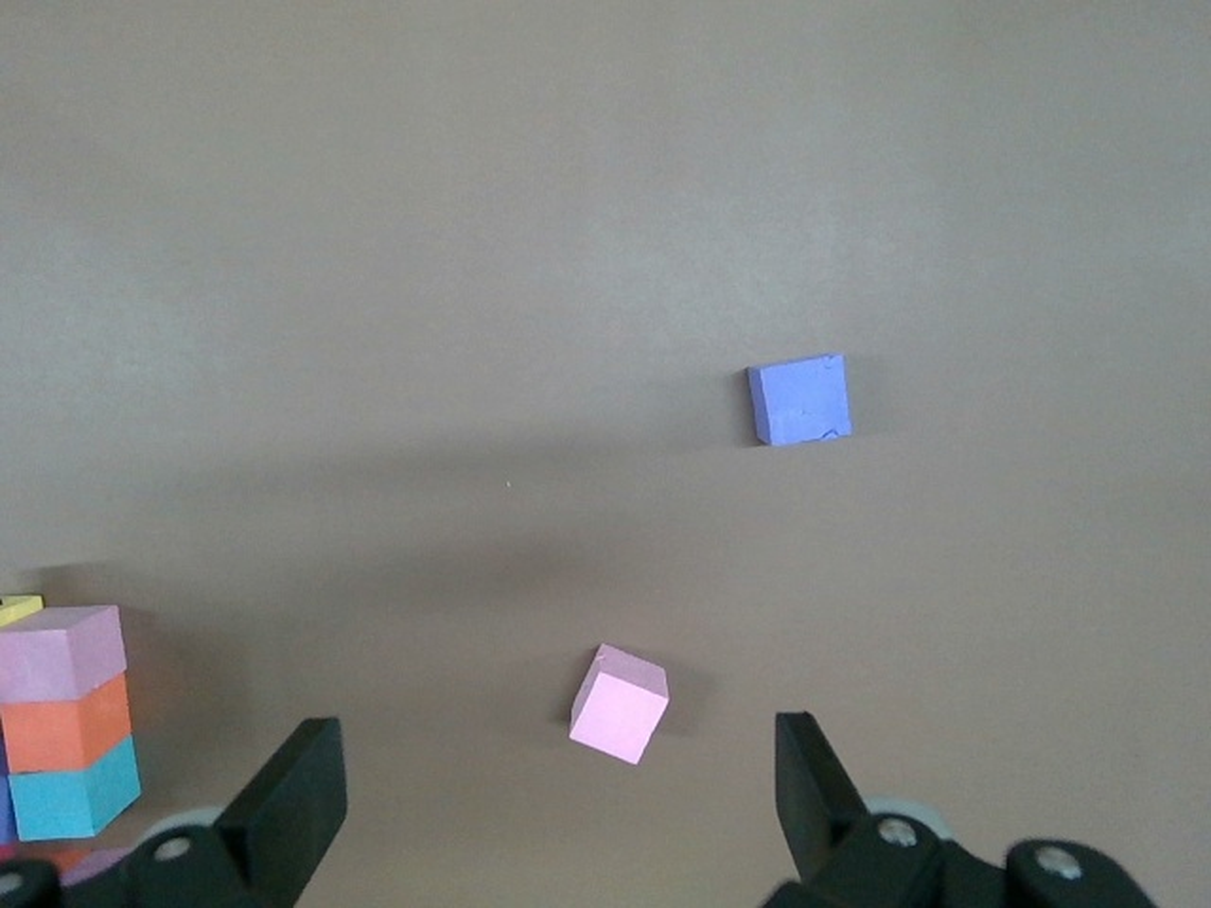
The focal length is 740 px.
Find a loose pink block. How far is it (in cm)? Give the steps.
Pixel: (619, 704)
Endpoints: (602, 751), (639, 658)
Apparent size = √((639 − 602)² + (751 − 658)²) = 100 px
Real size ≈ 7.9 cm
Distance = focal length × real size ÷ apparent size = 740 × 7.9 ÷ 100 = 58.5 cm
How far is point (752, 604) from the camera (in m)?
0.619
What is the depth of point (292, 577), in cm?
62.2
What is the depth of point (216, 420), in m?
0.604
